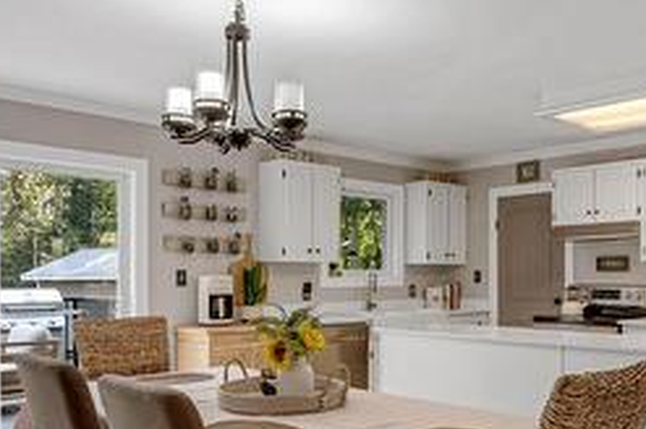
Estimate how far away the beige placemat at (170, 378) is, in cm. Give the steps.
Edge pixels: (135, 377), (215, 379)
True size ≈ 35.0 cm
Apparent size = √((215 − 135)² + (379 − 377)²) = 80 px
Focal length ≈ 690 px
Distance from the camera = focal length × true size ÷ apparent size = 690 × 35.0 ÷ 80 = 301.9 cm
